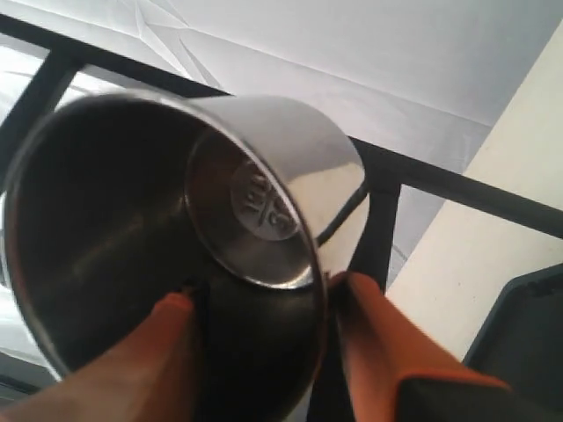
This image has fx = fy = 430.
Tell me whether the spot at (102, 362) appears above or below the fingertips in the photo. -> The spot at (102, 362) appears below the fingertips in the photo.
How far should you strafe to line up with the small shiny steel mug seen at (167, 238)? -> From here, 4.0 centimeters left.
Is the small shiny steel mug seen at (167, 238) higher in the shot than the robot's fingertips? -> Yes.
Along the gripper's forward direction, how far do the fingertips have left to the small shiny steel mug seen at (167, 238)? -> Something like 4.2 centimeters.
